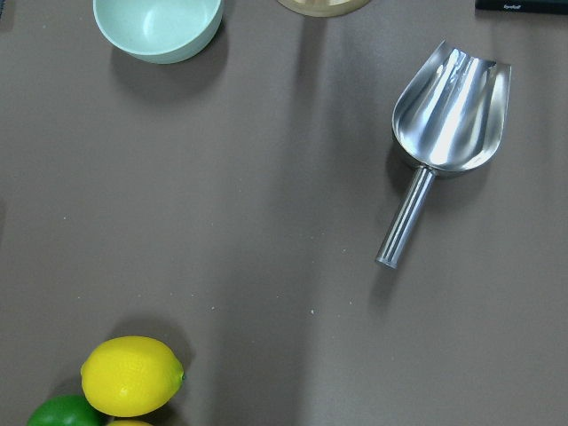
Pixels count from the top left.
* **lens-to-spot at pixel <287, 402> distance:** 15.1 inches
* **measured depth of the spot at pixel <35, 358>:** 16.4 inches
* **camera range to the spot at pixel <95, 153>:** 17.7 inches
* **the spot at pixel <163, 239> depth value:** 16.7 inches
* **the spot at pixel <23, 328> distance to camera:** 16.7 inches
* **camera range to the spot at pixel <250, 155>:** 16.9 inches
